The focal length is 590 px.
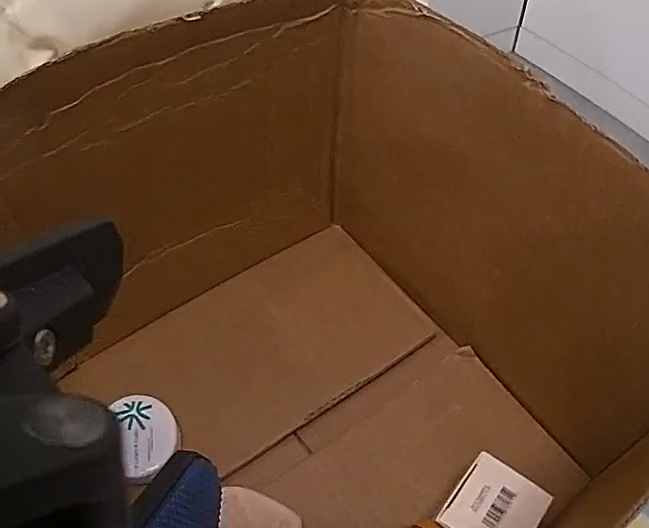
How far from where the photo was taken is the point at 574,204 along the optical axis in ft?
0.86

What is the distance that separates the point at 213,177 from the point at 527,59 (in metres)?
1.29

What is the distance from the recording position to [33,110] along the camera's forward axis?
0.27 metres

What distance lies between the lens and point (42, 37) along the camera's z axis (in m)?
0.38

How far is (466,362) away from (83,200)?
0.893 ft

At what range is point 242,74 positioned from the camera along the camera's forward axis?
0.34 metres

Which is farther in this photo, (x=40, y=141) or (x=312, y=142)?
(x=312, y=142)

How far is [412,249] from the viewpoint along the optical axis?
16.00 inches

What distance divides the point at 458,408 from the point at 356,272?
13.4 cm

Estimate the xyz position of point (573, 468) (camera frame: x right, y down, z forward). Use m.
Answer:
(0.159, 0.136, 0.348)

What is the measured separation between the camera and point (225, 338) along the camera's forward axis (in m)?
0.42

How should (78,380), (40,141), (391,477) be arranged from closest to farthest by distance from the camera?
(40,141), (391,477), (78,380)

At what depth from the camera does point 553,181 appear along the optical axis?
0.881 feet

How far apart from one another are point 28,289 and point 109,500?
0.04 m

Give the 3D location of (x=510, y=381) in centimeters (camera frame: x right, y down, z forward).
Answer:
(12.2, 7.9, 37.7)

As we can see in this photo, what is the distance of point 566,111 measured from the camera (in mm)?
245

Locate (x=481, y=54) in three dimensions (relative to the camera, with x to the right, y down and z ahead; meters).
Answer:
(0.074, -0.105, 0.274)

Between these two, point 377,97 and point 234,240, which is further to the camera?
point 234,240

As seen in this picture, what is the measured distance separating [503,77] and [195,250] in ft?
0.81

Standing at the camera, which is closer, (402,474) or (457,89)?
(457,89)

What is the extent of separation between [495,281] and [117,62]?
24.9 cm

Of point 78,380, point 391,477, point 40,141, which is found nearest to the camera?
point 40,141

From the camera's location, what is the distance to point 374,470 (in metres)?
0.35
